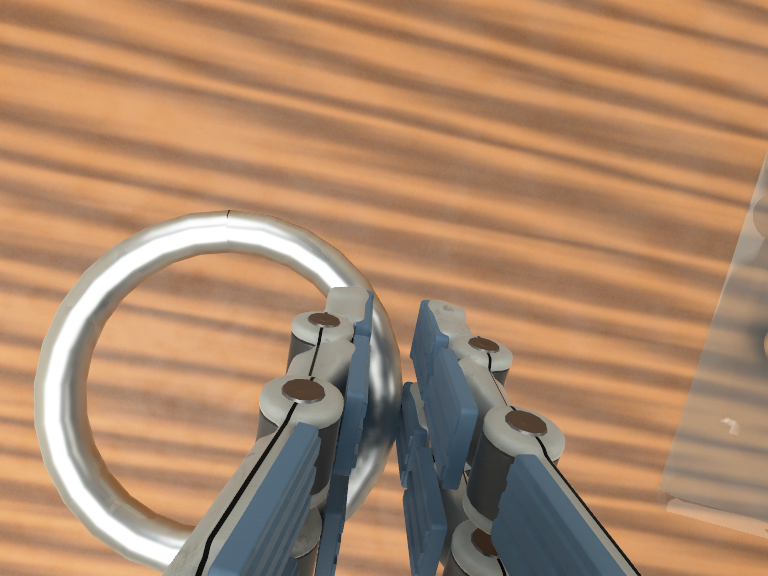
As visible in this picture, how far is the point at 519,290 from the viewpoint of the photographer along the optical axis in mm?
419

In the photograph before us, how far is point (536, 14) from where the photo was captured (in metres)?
0.410

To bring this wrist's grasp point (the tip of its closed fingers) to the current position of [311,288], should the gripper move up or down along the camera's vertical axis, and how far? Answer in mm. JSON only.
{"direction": "up", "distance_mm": 30}

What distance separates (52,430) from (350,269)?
100mm

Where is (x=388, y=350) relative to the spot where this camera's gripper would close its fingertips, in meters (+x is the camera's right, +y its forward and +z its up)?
(0.001, 0.016, 0.011)

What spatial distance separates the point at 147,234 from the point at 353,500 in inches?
4.06

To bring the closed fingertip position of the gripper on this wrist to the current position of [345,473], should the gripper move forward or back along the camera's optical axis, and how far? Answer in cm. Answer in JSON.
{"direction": "back", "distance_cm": 4.3}

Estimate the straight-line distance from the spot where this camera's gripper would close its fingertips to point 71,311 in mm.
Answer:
99

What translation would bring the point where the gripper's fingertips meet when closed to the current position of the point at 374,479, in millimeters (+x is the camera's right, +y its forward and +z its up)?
(-3, 14, -28)

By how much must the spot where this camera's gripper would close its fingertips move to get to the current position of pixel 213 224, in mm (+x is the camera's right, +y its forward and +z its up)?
(-54, 17, 50)

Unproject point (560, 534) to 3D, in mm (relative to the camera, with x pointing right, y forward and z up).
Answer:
(25, 75, -35)

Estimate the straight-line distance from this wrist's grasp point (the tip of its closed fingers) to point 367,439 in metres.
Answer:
0.021

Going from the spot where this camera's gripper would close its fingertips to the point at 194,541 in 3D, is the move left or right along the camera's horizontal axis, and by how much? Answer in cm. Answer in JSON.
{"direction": "left", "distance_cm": 2.4}

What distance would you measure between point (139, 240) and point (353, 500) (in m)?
0.103

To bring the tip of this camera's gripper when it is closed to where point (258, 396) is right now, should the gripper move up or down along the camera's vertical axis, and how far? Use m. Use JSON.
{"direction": "down", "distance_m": 0.053}

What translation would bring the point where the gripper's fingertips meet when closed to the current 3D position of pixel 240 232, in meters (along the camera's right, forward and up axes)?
(-0.045, 0.018, 0.047)

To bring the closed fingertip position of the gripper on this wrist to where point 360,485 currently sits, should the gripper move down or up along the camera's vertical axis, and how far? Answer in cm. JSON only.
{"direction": "down", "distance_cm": 2.9}

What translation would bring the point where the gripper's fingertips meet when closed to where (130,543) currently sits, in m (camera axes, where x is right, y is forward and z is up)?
(-0.074, 0.006, -0.044)

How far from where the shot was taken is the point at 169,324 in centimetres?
39.7

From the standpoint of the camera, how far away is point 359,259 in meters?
0.407
